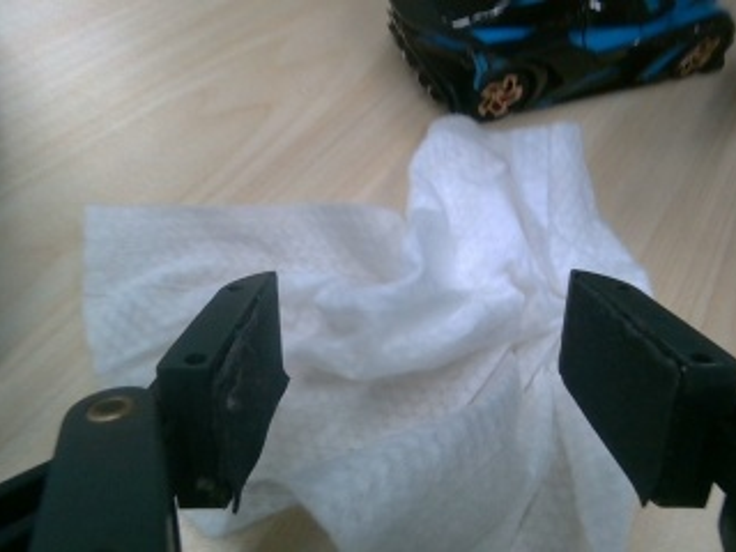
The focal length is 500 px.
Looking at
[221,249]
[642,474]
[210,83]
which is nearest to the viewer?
[642,474]

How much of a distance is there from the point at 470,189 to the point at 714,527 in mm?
104

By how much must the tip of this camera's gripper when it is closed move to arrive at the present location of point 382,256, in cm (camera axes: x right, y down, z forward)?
(-0.6, -1.3, 3.0)

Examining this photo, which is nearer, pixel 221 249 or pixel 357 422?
pixel 357 422

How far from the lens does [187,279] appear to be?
0.136 meters

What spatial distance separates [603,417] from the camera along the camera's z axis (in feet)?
0.262

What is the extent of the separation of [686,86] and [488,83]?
3.91 inches

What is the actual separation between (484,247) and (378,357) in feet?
0.140

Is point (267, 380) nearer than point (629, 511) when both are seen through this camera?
Yes

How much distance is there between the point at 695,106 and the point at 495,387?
154mm

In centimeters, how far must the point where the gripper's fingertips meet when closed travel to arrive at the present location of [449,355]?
2.0

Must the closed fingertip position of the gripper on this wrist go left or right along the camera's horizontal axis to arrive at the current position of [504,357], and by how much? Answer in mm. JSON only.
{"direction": "right", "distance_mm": 25}

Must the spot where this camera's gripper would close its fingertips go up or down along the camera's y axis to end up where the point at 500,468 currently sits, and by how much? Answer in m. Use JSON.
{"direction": "down", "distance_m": 0.035}

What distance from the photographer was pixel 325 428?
11.9 centimetres

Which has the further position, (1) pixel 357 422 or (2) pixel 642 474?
(1) pixel 357 422

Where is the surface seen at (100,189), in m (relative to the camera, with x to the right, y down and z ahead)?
(-0.080, -0.026, 0.149)

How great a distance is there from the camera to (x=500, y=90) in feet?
0.549

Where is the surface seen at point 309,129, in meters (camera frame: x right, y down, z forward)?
(-0.020, -0.049, 0.169)

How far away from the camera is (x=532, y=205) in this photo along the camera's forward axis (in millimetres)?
156

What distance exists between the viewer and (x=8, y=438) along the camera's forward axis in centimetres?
11.2

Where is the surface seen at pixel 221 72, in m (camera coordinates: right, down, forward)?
(-0.053, -0.074, 0.181)

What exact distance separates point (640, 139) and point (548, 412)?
4.57 inches

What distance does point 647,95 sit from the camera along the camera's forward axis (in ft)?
0.642

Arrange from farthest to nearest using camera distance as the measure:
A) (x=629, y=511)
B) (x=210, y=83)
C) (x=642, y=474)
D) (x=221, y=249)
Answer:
(x=210, y=83)
(x=221, y=249)
(x=629, y=511)
(x=642, y=474)

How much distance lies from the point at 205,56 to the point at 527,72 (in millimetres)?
115

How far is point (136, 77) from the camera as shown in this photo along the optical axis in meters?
0.175

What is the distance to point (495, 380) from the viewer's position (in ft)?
0.411
